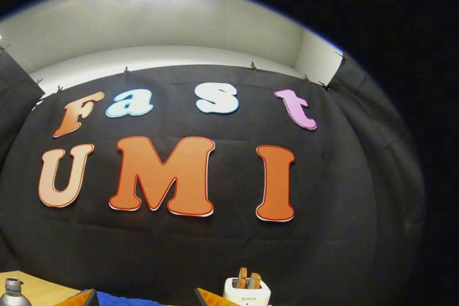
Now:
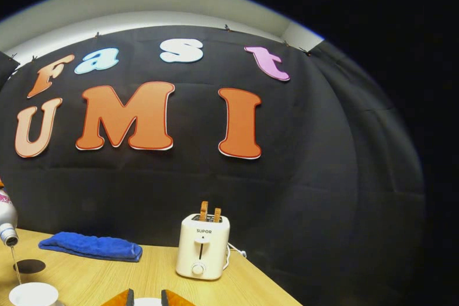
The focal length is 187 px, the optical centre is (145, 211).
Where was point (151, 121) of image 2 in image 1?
[192, 183]
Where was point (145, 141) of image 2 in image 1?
[184, 206]
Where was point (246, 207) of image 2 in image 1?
[278, 267]
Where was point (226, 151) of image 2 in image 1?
[263, 216]
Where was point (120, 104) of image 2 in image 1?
[158, 162]
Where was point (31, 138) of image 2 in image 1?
[58, 186]
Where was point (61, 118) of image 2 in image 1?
[92, 168]
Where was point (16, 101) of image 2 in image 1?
[41, 139]
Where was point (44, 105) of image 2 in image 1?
[73, 150]
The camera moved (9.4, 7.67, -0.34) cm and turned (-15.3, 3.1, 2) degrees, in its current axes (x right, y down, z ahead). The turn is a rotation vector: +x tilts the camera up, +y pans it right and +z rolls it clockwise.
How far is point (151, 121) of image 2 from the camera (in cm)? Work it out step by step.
In image 1: (192, 183)
Lens distortion: too large to triangulate
Depth: about 56.8 cm
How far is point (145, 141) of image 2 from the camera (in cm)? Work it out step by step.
In image 1: (184, 206)
Lens distortion: too large to triangulate
Depth: about 59.3 cm
